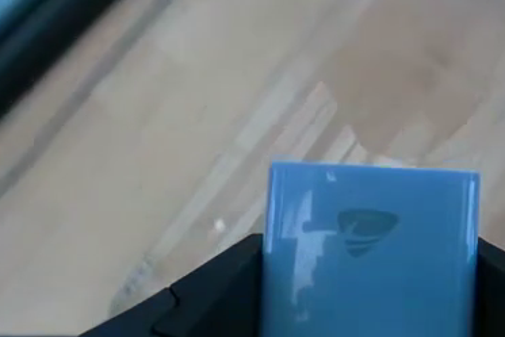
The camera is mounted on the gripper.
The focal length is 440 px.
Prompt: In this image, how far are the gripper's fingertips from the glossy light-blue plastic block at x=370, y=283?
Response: Approximately 0.020 metres.

